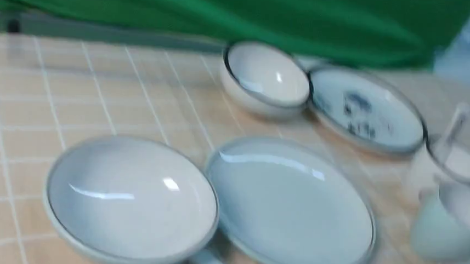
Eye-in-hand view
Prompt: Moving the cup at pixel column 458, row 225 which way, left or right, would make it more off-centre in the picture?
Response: right

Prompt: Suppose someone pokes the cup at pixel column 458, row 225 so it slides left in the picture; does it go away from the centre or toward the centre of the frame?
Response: toward the centre

